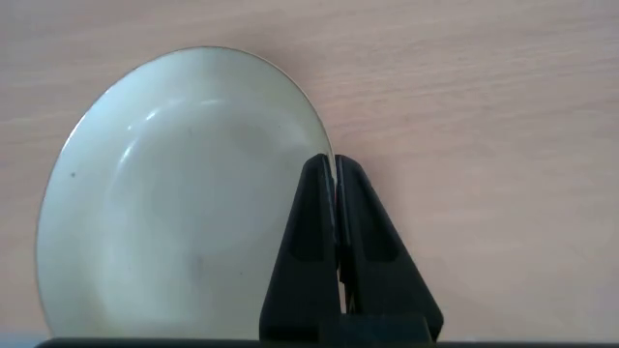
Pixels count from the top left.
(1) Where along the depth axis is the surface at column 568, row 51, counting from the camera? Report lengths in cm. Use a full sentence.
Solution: Seen from the camera, the surface at column 568, row 51 lies at a depth of 18 centimetres.
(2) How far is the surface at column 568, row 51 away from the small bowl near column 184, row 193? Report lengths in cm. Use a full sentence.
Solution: The small bowl near column 184, row 193 lies at a distance from the surface at column 568, row 51 of about 23 centimetres.
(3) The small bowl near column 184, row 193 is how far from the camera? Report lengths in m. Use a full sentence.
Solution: In camera coordinates, the small bowl near column 184, row 193 has a depth of 0.17 metres.
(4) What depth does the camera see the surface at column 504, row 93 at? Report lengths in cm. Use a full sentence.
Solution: Relative to the camera, the surface at column 504, row 93 sits at a depth of 18 centimetres.
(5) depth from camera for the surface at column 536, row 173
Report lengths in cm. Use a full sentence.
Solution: Relative to the camera, the surface at column 536, row 173 sits at a depth of 16 centimetres.
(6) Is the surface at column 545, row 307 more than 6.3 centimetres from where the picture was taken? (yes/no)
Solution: Yes
